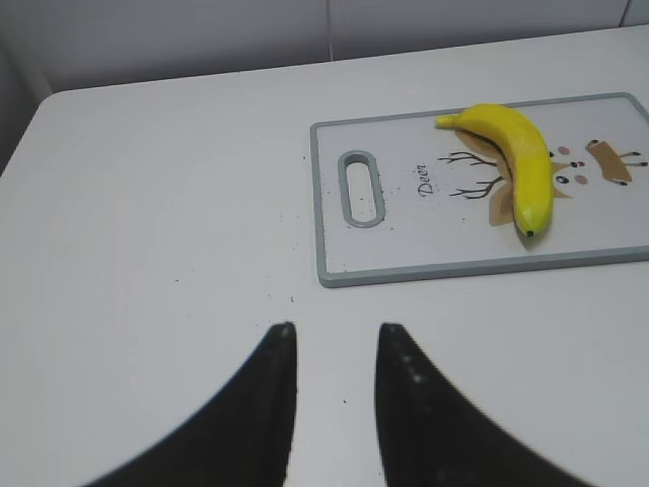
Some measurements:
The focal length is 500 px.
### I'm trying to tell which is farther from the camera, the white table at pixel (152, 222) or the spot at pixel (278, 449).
the white table at pixel (152, 222)

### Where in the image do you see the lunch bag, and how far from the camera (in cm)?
no lunch bag in view

